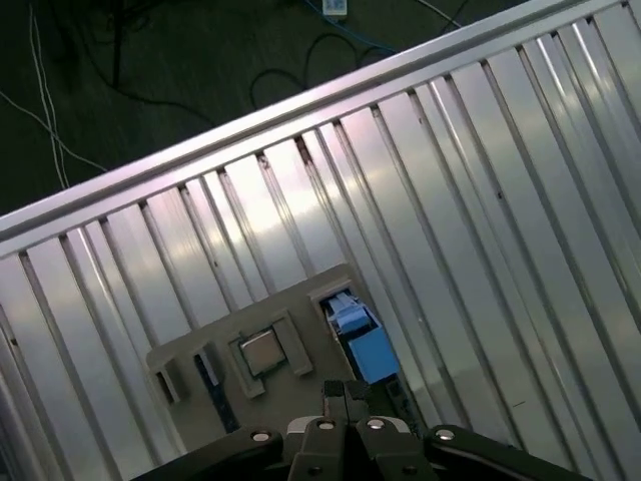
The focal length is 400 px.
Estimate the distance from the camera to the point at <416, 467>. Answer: About 3.6 inches.
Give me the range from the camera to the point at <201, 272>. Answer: About 14.7 inches.
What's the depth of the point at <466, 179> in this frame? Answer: About 15.2 inches.
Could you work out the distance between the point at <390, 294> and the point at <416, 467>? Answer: About 11.6 inches.
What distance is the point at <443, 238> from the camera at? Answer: About 15.1 inches.
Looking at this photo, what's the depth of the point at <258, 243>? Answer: About 14.8 inches.
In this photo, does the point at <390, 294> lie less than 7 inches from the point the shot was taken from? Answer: No.
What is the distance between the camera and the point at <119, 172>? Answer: About 14.6 inches.
